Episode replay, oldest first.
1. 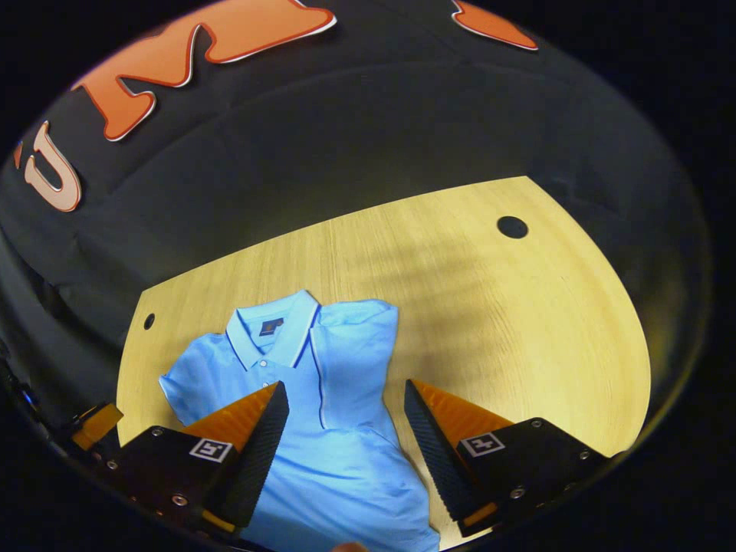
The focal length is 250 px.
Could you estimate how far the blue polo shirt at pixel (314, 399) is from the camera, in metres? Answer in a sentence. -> From where the picture was taken, the blue polo shirt at pixel (314, 399) is about 0.247 m away.
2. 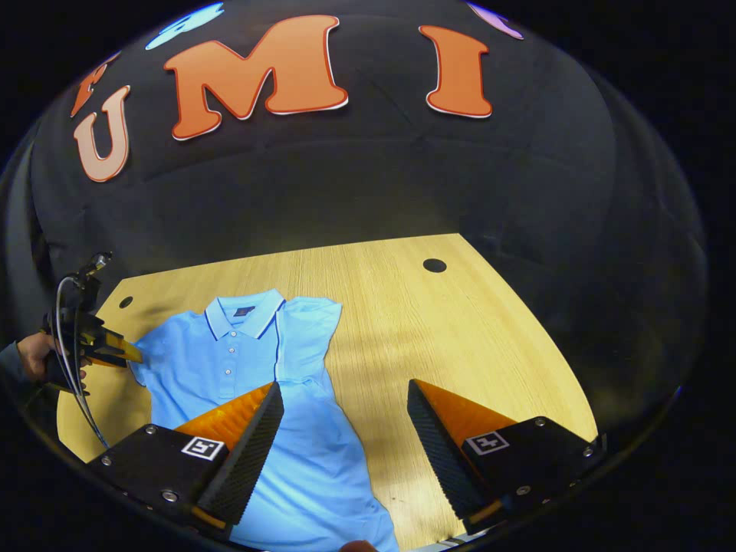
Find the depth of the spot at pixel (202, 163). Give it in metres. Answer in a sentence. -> In camera coordinates, the spot at pixel (202, 163) has a depth of 0.357 m.
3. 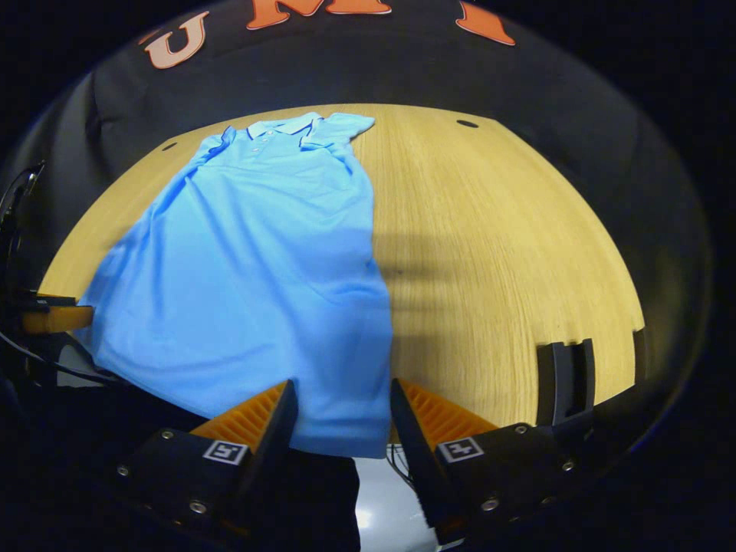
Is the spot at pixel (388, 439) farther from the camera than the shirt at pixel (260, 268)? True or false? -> false
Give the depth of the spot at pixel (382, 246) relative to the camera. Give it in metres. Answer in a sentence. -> The range from the camera to the spot at pixel (382, 246) is 0.199 m.
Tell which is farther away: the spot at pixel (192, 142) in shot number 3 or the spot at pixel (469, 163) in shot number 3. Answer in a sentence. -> Depth comparison of the spot at pixel (192, 142) in shot number 3 and the spot at pixel (469, 163) in shot number 3: the farther is the spot at pixel (192, 142) in shot number 3.
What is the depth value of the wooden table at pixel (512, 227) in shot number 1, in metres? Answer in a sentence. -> The wooden table at pixel (512, 227) in shot number 1 is at a depth of 0.333 m.
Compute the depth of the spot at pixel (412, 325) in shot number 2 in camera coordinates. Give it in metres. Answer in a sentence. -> The distance between the lens and the spot at pixel (412, 325) in shot number 2 is 0.386 m.
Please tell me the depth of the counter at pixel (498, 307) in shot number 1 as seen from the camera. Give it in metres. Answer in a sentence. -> The counter at pixel (498, 307) in shot number 1 has a depth from the camera of 0.267 m.
